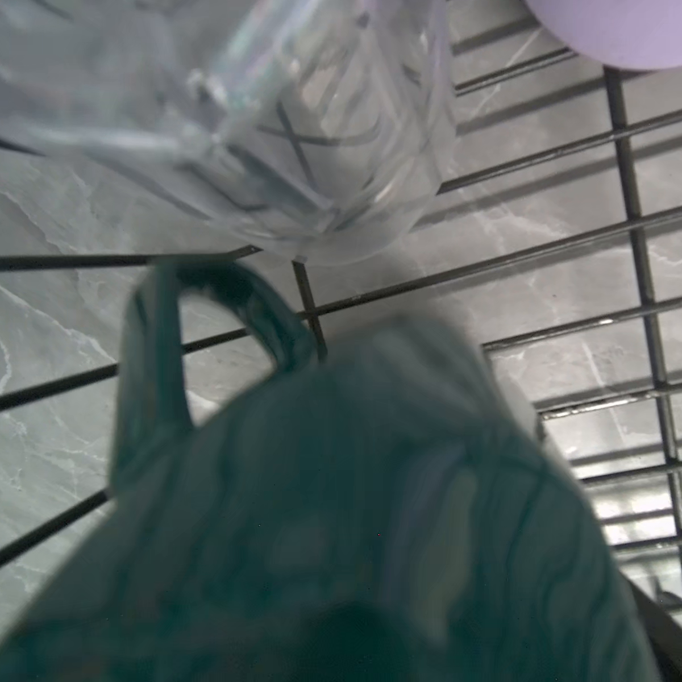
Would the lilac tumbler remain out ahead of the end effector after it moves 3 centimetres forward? yes
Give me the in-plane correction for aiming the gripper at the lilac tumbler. right 6.3 centimetres, up 11.1 centimetres
